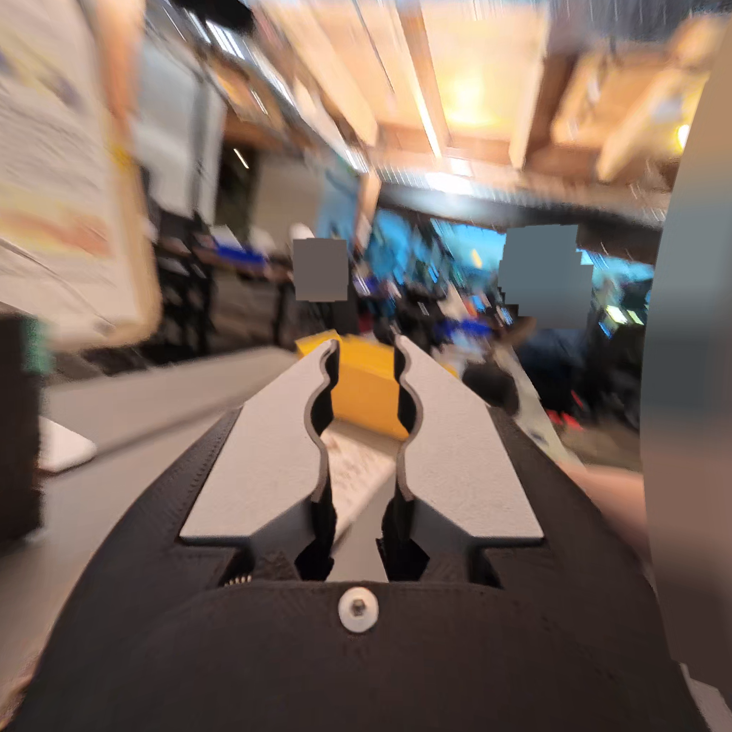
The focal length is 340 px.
**Question:** Say the depth of the spot at (618, 110).
Options: 2.1 m | 3.9 m | 1.1 m
**Answer:** 3.9 m

**Question:** How far would I have to move to get from the spot at (308, 371) to the spot at (186, 114) in a straight line?
Options: 3.7 m | 10.7 m | 18.3 m | 6.3 m
**Answer:** 6.3 m

**Question:** Where along the depth axis is the spot at (529, 342), counting from the camera?
Options: 0.9 m | 1.3 m | 0.6 m | 2.0 m
**Answer:** 2.0 m

**Question:** What's the length of the vector from the spot at (529, 342) to the spot at (408, 513)?
Options: 1.1 m | 0.5 m | 2.2 m
**Answer:** 2.2 m

**Question:** What's the depth to the spot at (308, 371)?
Options: 0.1 m | 0.2 m
**Answer:** 0.1 m

**Question:** Roughly how far is the spot at (618, 110) from the spot at (215, 72) in the actual scene?
Options: 4.9 m | 9.6 m | 2.5 m | 18.8 m
**Answer:** 4.9 m

